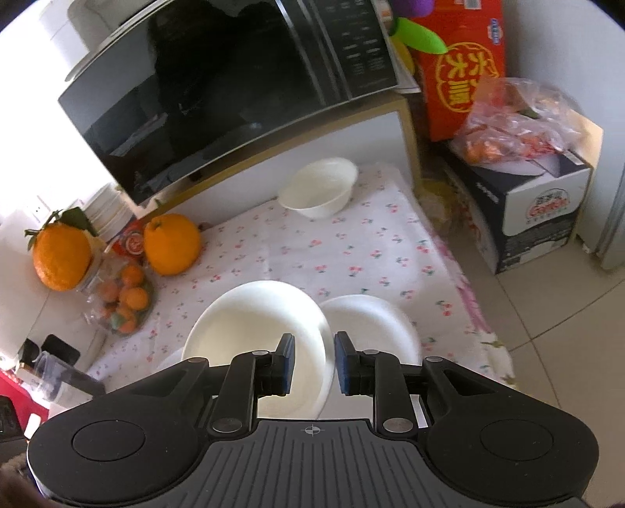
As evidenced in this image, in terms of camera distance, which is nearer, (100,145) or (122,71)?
(122,71)

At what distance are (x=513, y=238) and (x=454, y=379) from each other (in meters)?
0.564

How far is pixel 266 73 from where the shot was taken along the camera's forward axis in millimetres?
314

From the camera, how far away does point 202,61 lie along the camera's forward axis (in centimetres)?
28.5

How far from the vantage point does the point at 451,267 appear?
29.2cm

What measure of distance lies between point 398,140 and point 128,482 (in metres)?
0.524

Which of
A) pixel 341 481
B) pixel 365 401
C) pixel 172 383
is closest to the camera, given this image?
pixel 341 481

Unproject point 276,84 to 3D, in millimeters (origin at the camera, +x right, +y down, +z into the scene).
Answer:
(-49, -244, 326)

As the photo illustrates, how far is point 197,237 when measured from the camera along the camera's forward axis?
45.0 cm

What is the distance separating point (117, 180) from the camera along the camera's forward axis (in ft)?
1.224

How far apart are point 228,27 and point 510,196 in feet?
1.656

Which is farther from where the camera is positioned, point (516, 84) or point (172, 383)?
point (516, 84)

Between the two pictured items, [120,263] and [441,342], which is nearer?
[441,342]

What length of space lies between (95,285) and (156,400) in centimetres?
41.6

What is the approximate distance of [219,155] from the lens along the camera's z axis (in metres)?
0.387

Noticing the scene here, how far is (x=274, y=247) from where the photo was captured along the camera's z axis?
0.409 metres

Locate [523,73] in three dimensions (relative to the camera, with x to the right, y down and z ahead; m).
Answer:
(0.487, -0.454, 0.425)

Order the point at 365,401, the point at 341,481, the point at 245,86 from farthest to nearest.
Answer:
1. the point at 245,86
2. the point at 365,401
3. the point at 341,481

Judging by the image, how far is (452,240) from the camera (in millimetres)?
675

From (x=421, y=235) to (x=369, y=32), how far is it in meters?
0.273

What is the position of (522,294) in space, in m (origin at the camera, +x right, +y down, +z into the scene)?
(0.465, 0.056, 0.527)

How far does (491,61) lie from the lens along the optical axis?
0.405 m

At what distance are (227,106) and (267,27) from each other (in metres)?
0.123
